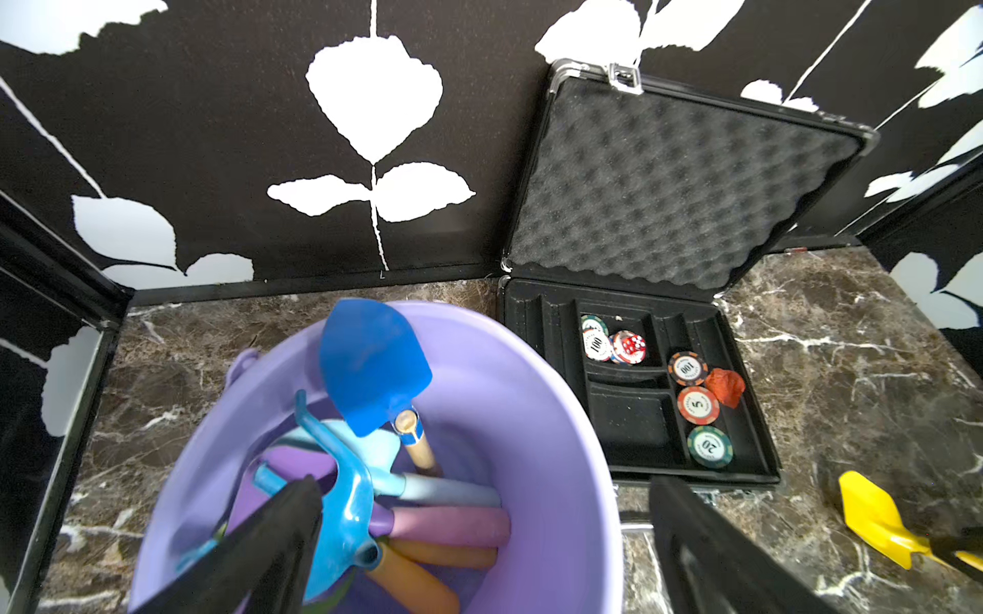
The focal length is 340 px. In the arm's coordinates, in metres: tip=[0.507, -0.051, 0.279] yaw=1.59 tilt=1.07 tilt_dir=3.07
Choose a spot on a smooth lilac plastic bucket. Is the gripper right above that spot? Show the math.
Smooth lilac plastic bucket: pixel (520, 405)
Spot straight below the gripper: (442, 526)
Error right in the image ≈ 0.045 m
Error up in the image ≈ 0.063 m
Image right, in the arm's axes = (cos(yaw), sin(yaw)) = (cos(1.59), sin(1.59)) = (-0.019, 1.000)
Image up, in the arm's axes = (-sin(yaw), cos(yaw)) = (-1.000, -0.019)
Move = error right × image right + error up × image up = 0.045 × (-0.019, 1.000) + 0.063 × (-1.000, -0.019) = (-0.064, 0.044) m
New position = tip + move = (0.507, -0.051) + (-0.064, 0.044) = (0.443, -0.007) m
Distance to move = √((-0.064)² + 0.044²) = 0.078 m
Lined up (within 0.02 m)? 0.078 ≥ 0.02, so no
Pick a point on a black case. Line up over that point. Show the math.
Black case: pixel (628, 425)
Spot straight below the gripper: (442, 526)
Error right in the image ≈ 0.202 m
Error up in the image ≈ 0.090 m
Image right, in the arm's axes = (cos(yaw), sin(yaw)) = (cos(1.59), sin(1.59)) = (-0.019, 1.000)
Image up, in the arm's axes = (-sin(yaw), cos(yaw)) = (-1.000, -0.019)
Move = error right × image right + error up × image up = 0.202 × (-0.019, 1.000) + 0.090 × (-1.000, -0.019) = (-0.094, 0.200) m
New position = tip + move = (0.507, -0.051) + (-0.094, 0.200) = (0.413, 0.149) m
Distance to move = √((-0.094)² + 0.200²) = 0.221 m
Lined up to begin with (within 0.02 m)? 0.221 ≥ 0.02, so no
